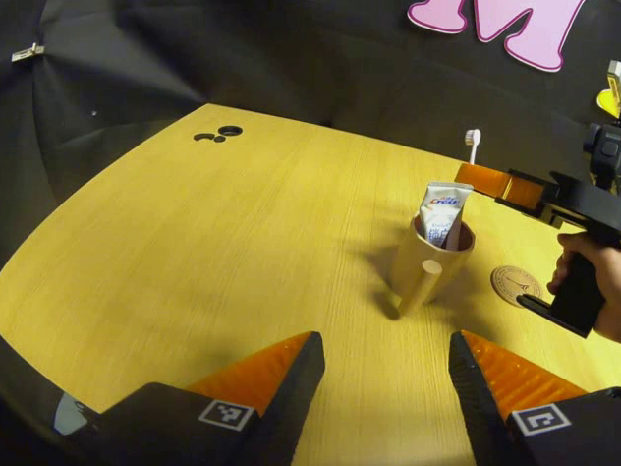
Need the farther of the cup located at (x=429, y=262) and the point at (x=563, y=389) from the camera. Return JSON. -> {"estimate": "cup located at (x=429, y=262)"}
